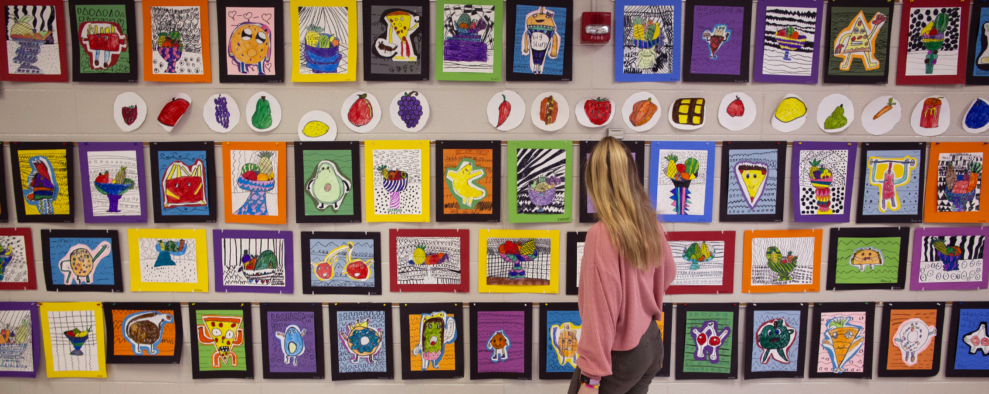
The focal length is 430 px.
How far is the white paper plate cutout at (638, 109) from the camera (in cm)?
195.1
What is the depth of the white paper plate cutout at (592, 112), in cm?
194.3
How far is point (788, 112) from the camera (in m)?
1.97
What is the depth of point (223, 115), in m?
1.96
